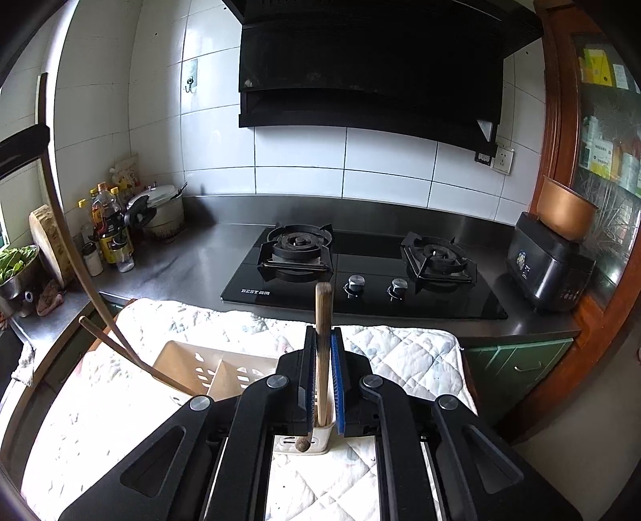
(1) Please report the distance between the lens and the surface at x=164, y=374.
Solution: roughly 205 mm
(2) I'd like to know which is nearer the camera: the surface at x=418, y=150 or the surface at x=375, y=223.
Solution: the surface at x=418, y=150
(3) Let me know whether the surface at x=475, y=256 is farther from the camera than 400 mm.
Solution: yep
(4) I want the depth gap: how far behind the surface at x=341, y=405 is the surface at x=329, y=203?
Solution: roughly 810 mm
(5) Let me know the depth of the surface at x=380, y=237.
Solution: roughly 882 mm
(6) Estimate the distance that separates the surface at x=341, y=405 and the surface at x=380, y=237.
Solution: roughly 858 mm
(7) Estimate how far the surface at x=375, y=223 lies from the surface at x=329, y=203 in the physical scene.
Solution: roughly 187 mm
